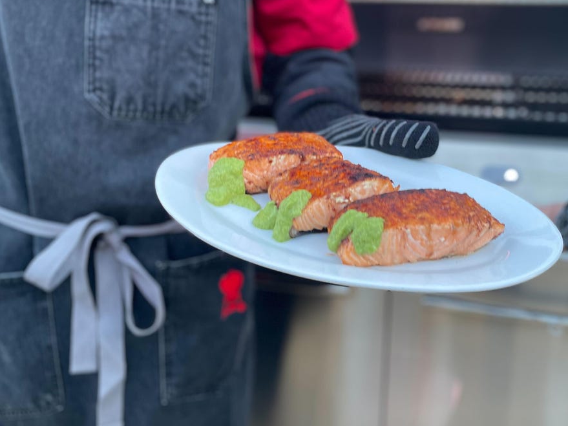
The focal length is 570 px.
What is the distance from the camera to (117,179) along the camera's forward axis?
872 mm

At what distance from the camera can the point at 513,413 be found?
4.40ft

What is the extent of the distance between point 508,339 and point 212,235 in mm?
971

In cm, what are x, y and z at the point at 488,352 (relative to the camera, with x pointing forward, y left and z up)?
(132, -48, -33)

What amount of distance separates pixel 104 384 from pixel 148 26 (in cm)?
57

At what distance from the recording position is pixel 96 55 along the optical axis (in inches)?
31.6

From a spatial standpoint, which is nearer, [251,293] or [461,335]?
[251,293]

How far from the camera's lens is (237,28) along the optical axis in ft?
2.93

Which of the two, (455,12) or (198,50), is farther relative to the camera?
(455,12)

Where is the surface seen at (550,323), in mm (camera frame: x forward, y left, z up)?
(1247, -600, -249)

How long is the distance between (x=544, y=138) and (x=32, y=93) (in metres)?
1.12

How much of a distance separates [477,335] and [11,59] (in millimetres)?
1098

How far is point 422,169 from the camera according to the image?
74 cm

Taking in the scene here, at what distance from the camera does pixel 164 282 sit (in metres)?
0.96

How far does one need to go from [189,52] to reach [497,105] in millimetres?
921

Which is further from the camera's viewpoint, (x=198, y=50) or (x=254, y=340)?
(x=254, y=340)

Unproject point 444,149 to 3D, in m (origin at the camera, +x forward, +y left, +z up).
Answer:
(1.33, -0.39, 0.15)

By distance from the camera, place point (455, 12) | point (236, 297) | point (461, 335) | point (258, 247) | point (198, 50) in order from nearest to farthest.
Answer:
point (258, 247)
point (198, 50)
point (236, 297)
point (461, 335)
point (455, 12)

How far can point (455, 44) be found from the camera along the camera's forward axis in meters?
1.78

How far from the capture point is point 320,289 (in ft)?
4.59

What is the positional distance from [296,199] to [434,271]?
0.18 meters

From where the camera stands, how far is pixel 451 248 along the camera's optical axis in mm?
628

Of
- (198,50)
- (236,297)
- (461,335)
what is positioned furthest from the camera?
(461,335)
